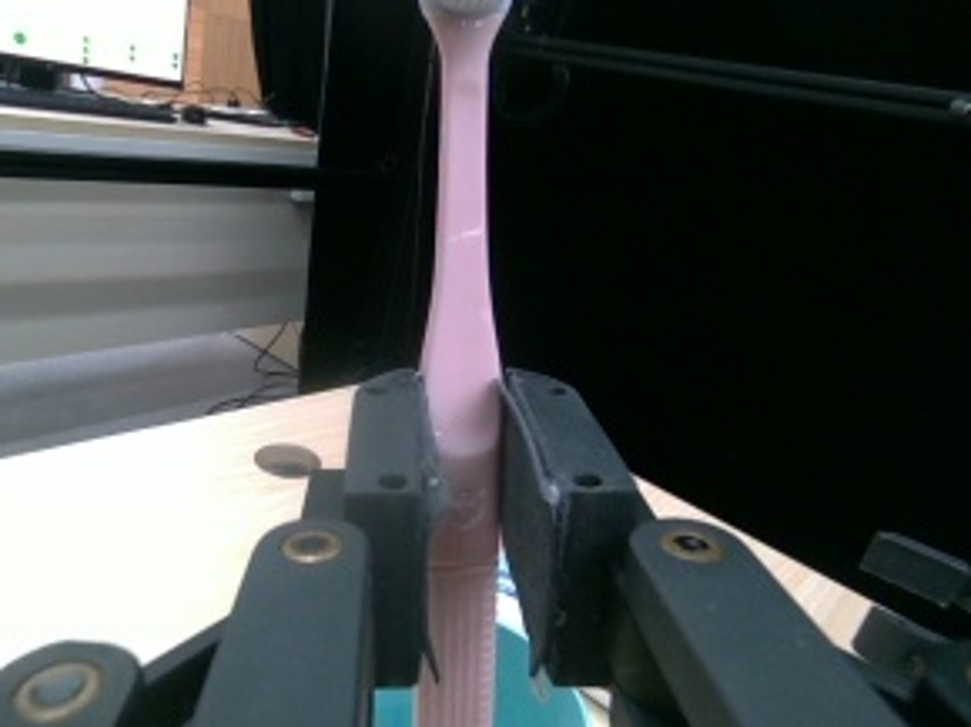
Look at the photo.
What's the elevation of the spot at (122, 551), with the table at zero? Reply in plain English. It's 0.0 in up.
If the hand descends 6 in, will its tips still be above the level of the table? yes
